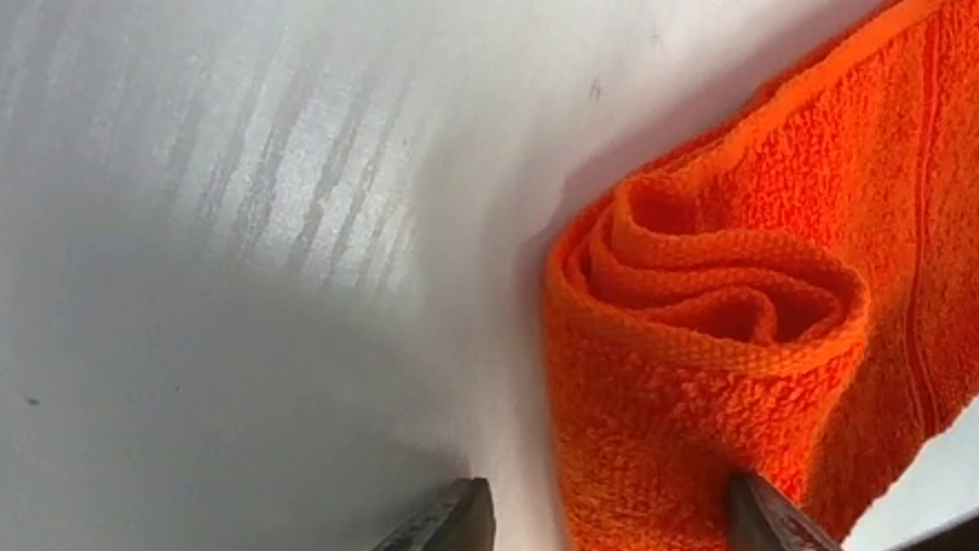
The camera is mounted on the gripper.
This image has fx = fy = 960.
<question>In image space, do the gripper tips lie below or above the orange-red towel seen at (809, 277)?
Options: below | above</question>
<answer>below</answer>
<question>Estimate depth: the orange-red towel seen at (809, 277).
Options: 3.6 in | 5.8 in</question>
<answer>5.8 in</answer>
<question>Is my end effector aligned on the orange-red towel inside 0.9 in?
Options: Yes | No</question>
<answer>No</answer>
